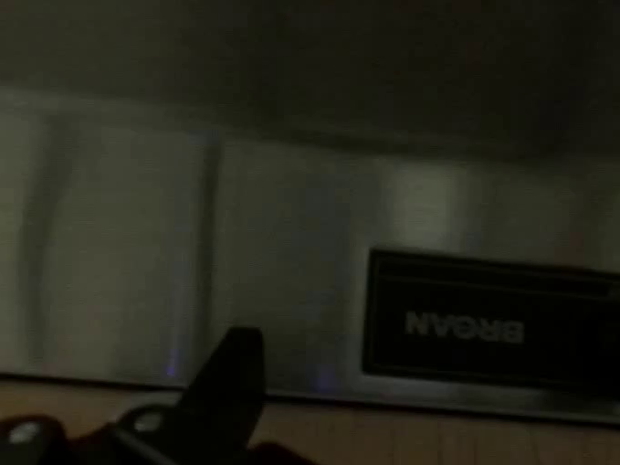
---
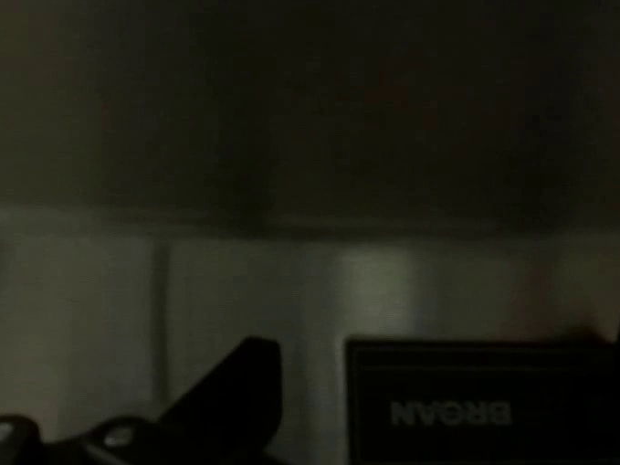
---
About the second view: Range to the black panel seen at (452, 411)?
6 inches.

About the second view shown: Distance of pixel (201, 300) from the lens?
6 inches.

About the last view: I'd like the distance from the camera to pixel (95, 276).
6 inches.

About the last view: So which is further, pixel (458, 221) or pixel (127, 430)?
Pixel (458, 221).

